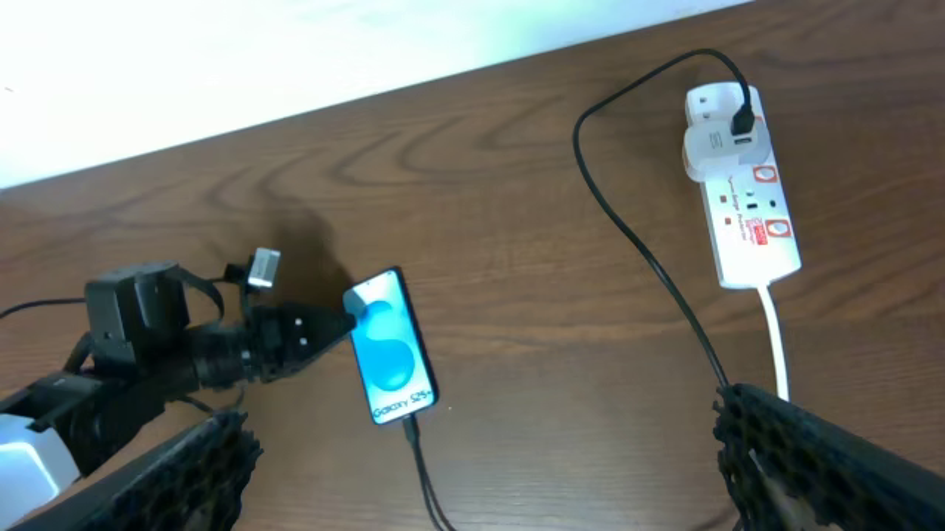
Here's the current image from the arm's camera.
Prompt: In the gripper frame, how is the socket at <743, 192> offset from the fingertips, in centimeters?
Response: right by 25.3 cm; down by 5.2 cm; forward by 35.9 cm

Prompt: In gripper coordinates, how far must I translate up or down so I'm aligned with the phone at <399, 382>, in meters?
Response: down by 0.255 m

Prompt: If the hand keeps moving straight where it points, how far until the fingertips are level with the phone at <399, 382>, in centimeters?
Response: 33.7 cm

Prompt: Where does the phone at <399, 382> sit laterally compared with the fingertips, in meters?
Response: left by 0.075 m

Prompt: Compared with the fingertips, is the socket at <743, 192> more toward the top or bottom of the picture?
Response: top

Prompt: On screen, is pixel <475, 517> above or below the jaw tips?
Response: below

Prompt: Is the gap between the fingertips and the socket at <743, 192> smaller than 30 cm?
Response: no

